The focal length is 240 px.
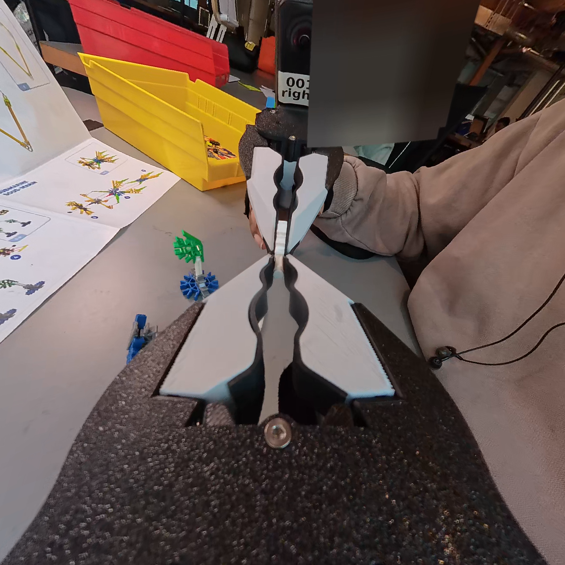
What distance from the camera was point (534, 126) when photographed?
27.4 cm

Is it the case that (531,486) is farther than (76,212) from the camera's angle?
No

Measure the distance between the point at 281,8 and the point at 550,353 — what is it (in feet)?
1.061

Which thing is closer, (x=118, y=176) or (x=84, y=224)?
(x=84, y=224)

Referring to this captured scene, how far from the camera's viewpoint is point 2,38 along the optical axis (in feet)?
0.883

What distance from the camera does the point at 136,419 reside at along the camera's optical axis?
5.8cm

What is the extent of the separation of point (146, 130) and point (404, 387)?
1.616 ft

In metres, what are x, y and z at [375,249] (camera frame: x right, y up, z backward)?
(0.146, 0.051, -0.372)

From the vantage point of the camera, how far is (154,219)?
0.308m

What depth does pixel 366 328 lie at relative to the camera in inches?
3.34

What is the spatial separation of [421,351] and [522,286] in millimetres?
114

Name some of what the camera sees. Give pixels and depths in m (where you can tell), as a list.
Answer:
- small white connector (280, 237): 0.163 m
- red bin (146, 33): 0.493 m
- grey table (91, 336): 0.187 m
- green-and-blue rod assembly (189, 248): 0.207 m
- short white rod (277, 270)

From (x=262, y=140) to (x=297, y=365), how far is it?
0.672ft

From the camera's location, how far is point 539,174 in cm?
24.4

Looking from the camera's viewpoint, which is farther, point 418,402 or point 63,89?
point 63,89

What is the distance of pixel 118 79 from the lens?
14.03 inches

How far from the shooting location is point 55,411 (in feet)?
0.491

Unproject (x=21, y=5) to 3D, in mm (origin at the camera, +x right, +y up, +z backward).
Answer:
(-2071, 2194, -1877)
